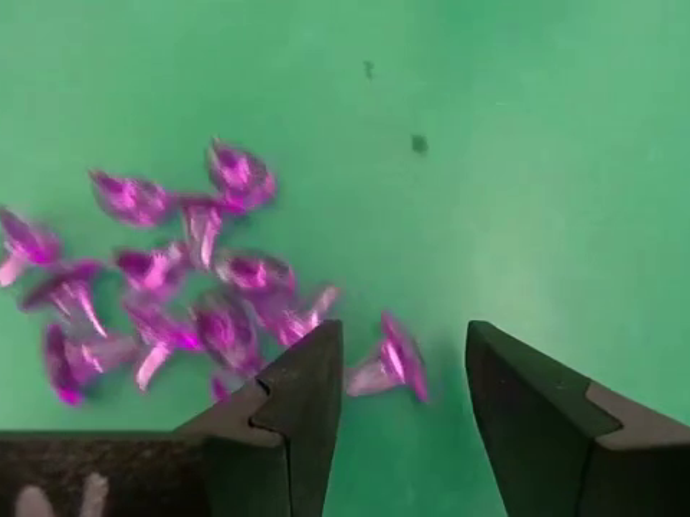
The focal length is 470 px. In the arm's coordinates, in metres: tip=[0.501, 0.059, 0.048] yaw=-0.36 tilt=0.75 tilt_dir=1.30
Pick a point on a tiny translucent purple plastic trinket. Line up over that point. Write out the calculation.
Tiny translucent purple plastic trinket: at (30, 241)
Where the gripper would land: (404, 353)
Gap right in the picture ~ -0.110 m
Gap up in the picture ~ 0.033 m
Picture right, in the arm's axes = (cos(yaw), sin(yaw)) = (cos(-0.36), sin(-0.36)) = (0.936, -0.352)
Picture up, in the arm's axes = (-sin(yaw), cos(yaw)) = (0.352, 0.936)
Move = gap right * picture right + gap up * picture up = -0.110 * (0.936, -0.352) + 0.033 * (0.352, 0.936) = (-0.091, 0.070) m
Goal = tip + move = (0.501, 0.059) + (-0.091, 0.070) = (0.410, 0.129) m
Length of the move = sqrt((-0.091)**2 + 0.070**2) = 0.115 m
Lined up before the move (within 0.02 m)? 0.115 >= 0.02, so no
